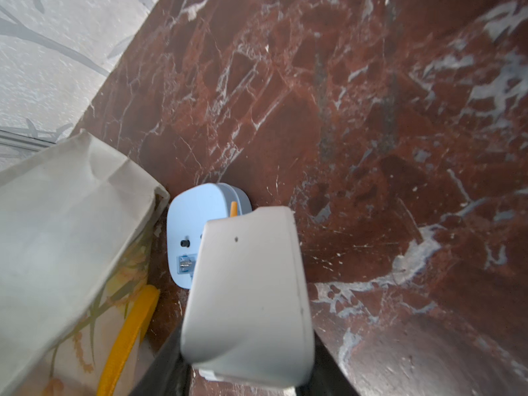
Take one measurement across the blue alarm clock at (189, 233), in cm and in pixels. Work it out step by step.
True size: about 10.0 cm
Opposite edges: (168, 261), (228, 184)
Size in the image = sqrt((228 - 168)^2 + (261 - 184)^2) = 98 px
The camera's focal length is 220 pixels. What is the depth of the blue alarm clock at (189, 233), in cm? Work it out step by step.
Depth = focal length * true size / size in the image = 220 * 10.0 / 98 = 22.4 cm
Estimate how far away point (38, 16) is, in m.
0.414
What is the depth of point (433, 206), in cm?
13.4
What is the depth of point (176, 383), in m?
0.070
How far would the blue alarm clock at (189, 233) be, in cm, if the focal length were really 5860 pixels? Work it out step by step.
Depth = focal length * true size / size in the image = 5860 * 10.0 / 98 = 598.0 cm
